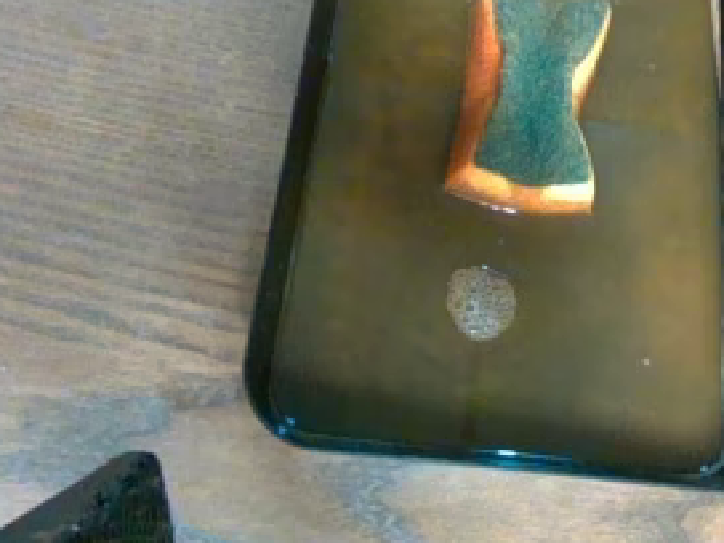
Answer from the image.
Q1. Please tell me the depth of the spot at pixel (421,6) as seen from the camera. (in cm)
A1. 35.6

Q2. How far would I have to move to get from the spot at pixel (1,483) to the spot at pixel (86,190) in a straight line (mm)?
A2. 100

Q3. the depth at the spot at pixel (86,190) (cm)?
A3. 32.5

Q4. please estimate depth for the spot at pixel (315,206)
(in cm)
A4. 32.6

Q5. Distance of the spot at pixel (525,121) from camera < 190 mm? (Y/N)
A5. N.

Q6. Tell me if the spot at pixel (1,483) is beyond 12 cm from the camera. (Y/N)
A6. Y.

